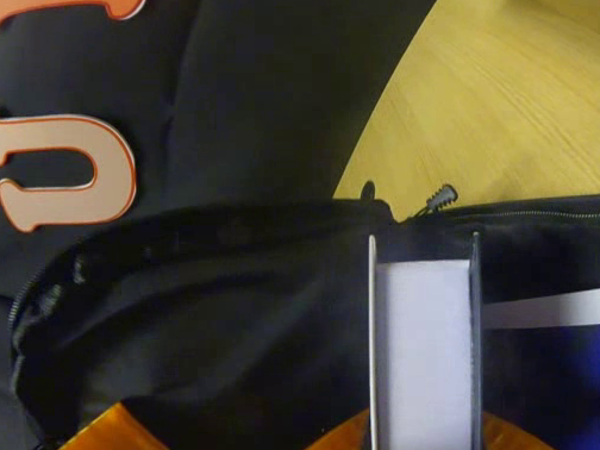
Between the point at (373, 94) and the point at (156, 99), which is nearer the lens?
The point at (156, 99).
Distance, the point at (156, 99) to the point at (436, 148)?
38.9 cm.
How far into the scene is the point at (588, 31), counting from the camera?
19.2 cm.
